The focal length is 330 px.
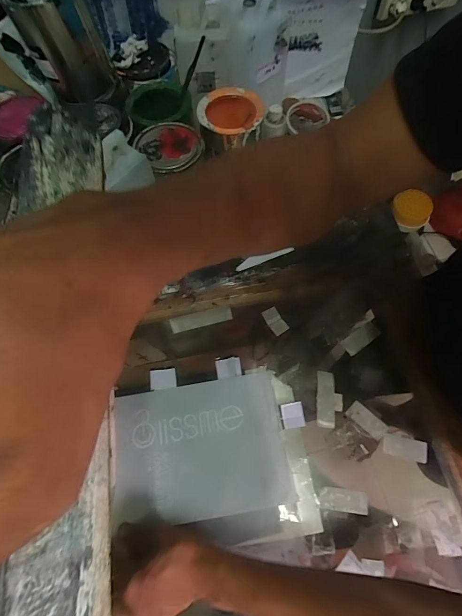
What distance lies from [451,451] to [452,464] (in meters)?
0.01

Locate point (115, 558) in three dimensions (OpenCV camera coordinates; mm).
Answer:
(-133, 289, 397)

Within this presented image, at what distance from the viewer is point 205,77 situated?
0.57m

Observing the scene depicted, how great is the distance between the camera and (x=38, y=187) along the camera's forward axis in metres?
0.16

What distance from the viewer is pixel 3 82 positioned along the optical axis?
0.60 meters

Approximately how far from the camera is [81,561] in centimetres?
11.5

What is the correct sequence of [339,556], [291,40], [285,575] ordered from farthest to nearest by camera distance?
[291,40] → [339,556] → [285,575]

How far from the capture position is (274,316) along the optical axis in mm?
540

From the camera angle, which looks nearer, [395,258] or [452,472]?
[452,472]

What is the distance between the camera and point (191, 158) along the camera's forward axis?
47.8 centimetres

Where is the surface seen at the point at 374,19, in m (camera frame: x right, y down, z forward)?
(0.327, -0.657, 0.718)

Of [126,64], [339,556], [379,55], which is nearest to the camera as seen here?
[339,556]

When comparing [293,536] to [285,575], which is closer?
[285,575]

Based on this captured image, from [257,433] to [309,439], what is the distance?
73 millimetres

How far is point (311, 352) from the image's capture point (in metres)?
0.52

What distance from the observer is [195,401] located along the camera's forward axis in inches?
19.38

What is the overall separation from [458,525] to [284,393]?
25.8cm

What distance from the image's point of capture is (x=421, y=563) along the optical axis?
16.38 inches

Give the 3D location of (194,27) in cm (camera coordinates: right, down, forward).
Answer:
(-5.9, -45.2, 50.6)

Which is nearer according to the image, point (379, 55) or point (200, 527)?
point (200, 527)

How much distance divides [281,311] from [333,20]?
0.56 meters

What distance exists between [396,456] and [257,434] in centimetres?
18.8

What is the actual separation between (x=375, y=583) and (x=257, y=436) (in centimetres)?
19.8
